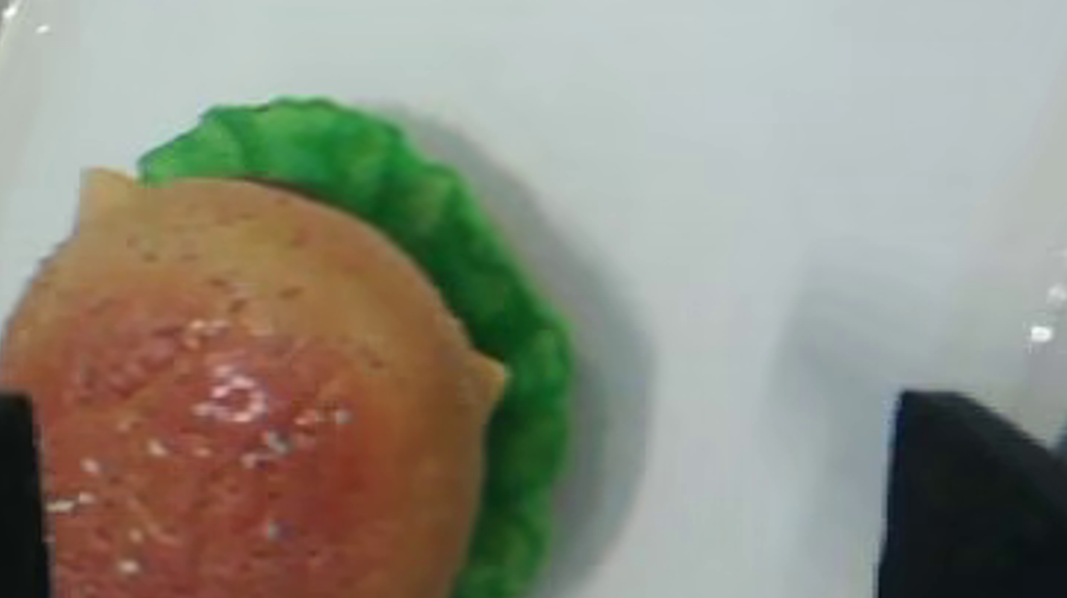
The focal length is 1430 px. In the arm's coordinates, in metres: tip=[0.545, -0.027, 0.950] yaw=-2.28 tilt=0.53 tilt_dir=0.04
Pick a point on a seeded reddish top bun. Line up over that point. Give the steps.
Seeded reddish top bun: pixel (263, 399)
Going straight down, the gripper lands at: (777, 325)
Offset right in the image ≈ -0.066 m
Offset up in the image ≈ -0.008 m
Image right, in the arm's axes = (cos(yaw), sin(yaw)) = (cos(-2.28), sin(-2.28)) = (-0.651, -0.759)
Image up, in the arm's axes = (-sin(yaw), cos(yaw)) = (0.759, -0.651)
Move = offset right · image right + offset up · image up = -0.066 · (-0.651, -0.759) + (-0.008) · (0.759, -0.651) = (0.037, 0.055) m
Goal = tip + move = (0.545, -0.027) + (0.037, 0.055) = (0.582, 0.028) m
Distance to move = √(0.037² + 0.055²) = 0.066 m
Lined up before moving (within 0.02 m)? 0.066 ≥ 0.02, so no
